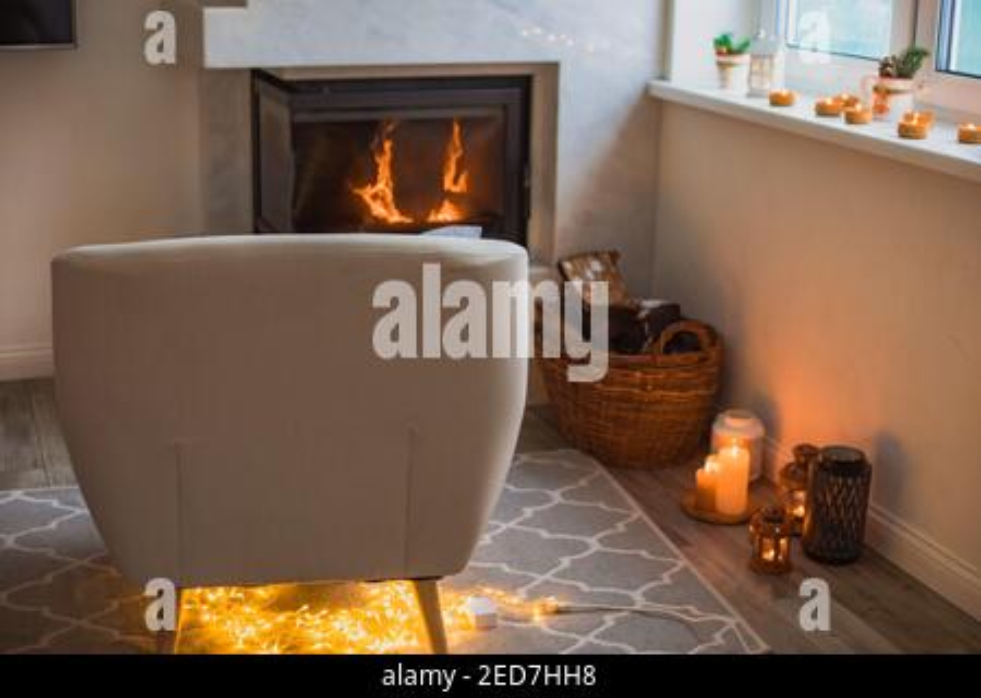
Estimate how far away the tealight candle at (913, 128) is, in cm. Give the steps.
Edge pixels: (897, 128), (929, 128)
Actual span ≈ 6.8 cm
Apparent span = 929 − 897 = 32 px
Focal length ≈ 1560 px
Distance from the camera = focal length × actual span ÷ apparent span = 1560 × 6.8 ÷ 32 = 331.5 cm
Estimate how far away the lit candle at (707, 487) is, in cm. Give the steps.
Edge pixels: (710, 455), (706, 511)
Actual span ≈ 13.2 cm
Apparent span = √((710 − 706)² + (511 − 455)²) = 56 px
Distance from the camera = focal length × actual span ÷ apparent span = 1560 × 13.2 ÷ 56 = 367.7 cm
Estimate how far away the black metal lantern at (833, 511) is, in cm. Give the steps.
Edge pixels: (844, 444), (830, 564)
Actual span ≈ 25.9 cm
Apparent span = √((844 − 830)² + (564 − 444)²) = 121 px
Distance from the camera = focal length × actual span ÷ apparent span = 1560 × 25.9 ÷ 121 = 333.9 cm
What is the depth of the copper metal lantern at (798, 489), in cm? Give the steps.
Edge pixels: (809, 443), (793, 534)
Actual span ≈ 21.1 cm
Apparent span = √((809 − 793)² + (534 − 443)²) = 92 px
Distance from the camera = focal length × actual span ÷ apparent span = 1560 × 21.1 ÷ 92 = 357.8 cm
